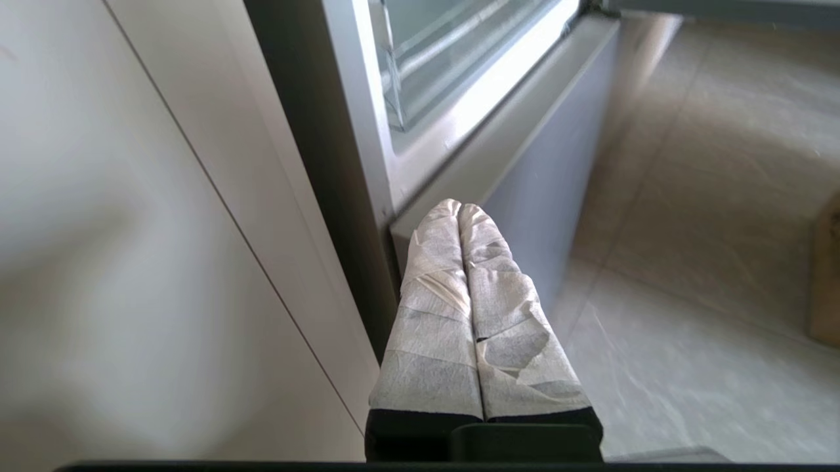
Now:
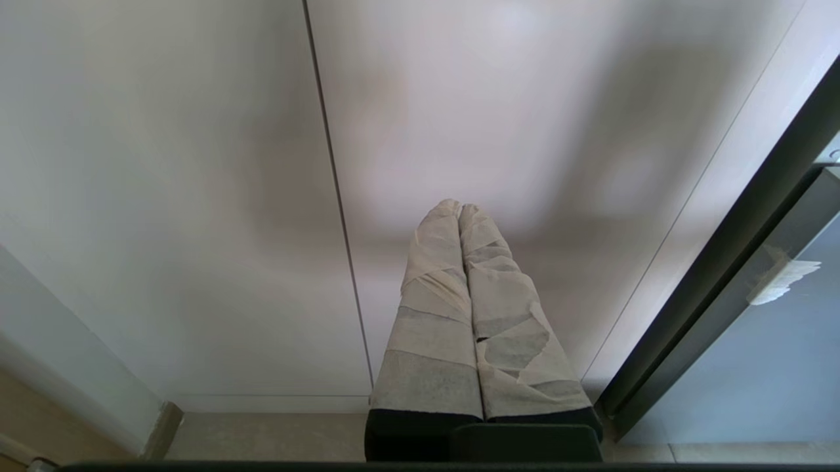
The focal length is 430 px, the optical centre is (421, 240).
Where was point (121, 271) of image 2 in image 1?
out of view
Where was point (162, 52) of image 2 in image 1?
out of view
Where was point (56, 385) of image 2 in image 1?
out of view
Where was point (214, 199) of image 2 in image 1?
out of view
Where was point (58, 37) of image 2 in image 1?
out of view
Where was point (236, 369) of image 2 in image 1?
out of view
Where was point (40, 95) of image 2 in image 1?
out of view
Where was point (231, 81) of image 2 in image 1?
out of view
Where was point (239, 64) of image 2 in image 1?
out of view
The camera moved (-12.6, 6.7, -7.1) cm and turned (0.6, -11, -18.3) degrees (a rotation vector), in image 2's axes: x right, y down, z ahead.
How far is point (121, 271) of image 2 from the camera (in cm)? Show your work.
In image 1: out of view, so can't triangulate
Estimated depth ≈ 64.0 cm
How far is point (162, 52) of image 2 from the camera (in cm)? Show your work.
In image 1: out of view, so can't triangulate
Estimated depth ≈ 40.7 cm
